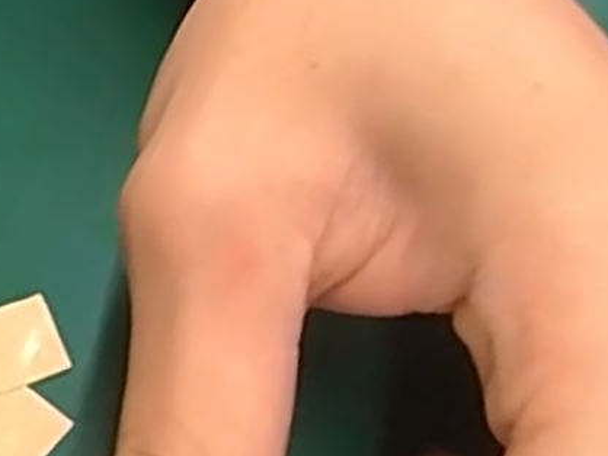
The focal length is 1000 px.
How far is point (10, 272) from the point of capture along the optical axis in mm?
168

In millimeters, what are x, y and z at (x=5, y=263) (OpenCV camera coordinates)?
(-52, 6, 169)

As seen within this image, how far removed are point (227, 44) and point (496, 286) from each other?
0.049 metres

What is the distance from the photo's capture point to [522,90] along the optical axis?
0.115m

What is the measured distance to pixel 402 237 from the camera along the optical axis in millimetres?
120

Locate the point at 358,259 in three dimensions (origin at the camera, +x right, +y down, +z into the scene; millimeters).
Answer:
(6, 4, 124)

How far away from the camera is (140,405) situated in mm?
116

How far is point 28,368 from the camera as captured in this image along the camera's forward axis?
0.159 meters

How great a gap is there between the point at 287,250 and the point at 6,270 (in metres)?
0.069

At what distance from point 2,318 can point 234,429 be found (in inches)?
2.56

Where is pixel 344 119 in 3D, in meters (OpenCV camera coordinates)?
(0.005, -0.013, 0.123)

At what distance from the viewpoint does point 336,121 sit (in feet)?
0.405

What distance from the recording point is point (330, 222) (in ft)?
0.403

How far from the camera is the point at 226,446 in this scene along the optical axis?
113mm

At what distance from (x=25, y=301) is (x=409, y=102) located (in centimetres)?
7.9

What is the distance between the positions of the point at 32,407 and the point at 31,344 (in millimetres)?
11

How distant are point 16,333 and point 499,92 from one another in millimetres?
89

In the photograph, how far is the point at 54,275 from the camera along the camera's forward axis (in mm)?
169
